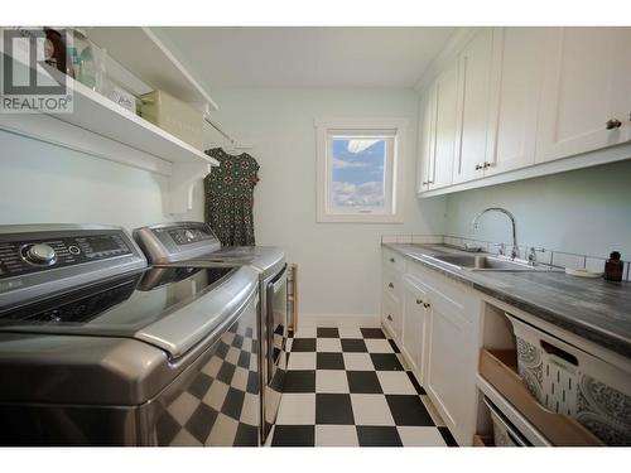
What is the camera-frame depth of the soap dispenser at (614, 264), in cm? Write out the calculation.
Opposite edges: (615, 251), (612, 281)
True span across the line of sight ≈ 12.5 cm
Span in pixels = √((615 - 612)² + (281 - 251)²) = 30 px
Focal length ≈ 260 px
Distance from the camera = focal length · true span / span in pixels = 260 · 12.5 / 30 = 108.3 cm
